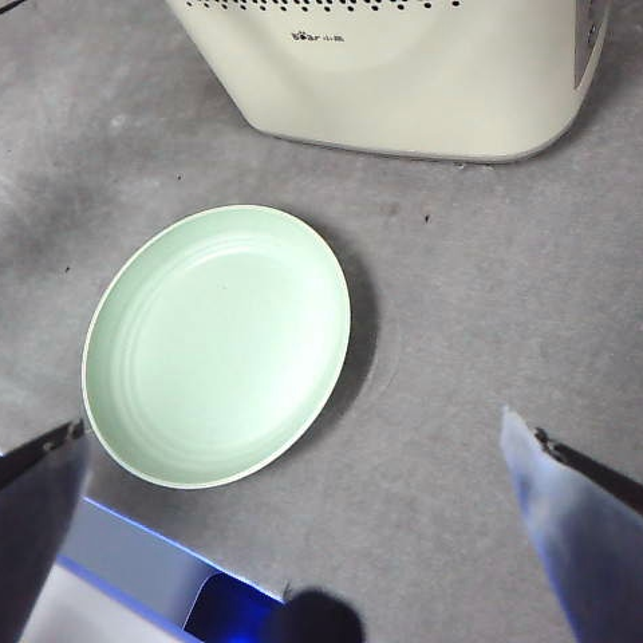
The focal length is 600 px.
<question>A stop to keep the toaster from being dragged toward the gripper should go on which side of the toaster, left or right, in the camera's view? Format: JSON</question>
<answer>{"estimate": "left"}</answer>
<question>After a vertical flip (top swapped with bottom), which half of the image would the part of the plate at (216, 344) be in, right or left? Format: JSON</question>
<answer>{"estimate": "left"}</answer>
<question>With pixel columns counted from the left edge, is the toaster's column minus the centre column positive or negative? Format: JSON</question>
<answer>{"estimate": "positive"}</answer>
